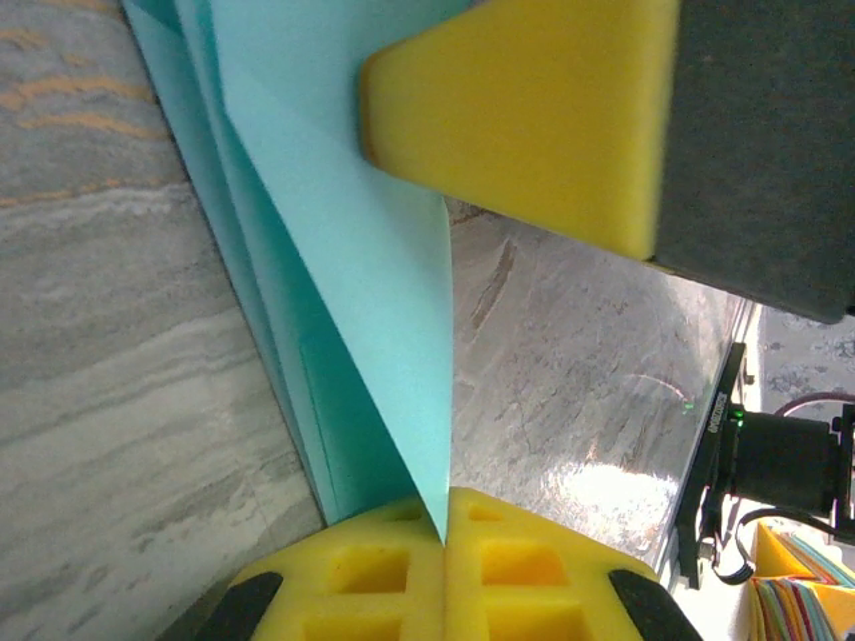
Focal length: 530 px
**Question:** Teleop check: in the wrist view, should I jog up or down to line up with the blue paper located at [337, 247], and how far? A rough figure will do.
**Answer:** 49 millimeters up

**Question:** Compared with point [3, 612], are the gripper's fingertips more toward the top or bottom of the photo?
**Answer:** top

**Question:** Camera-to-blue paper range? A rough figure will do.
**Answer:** 74 millimeters

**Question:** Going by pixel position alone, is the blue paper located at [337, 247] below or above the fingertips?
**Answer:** above

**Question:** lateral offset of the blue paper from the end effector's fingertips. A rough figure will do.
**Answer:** 15 millimeters left

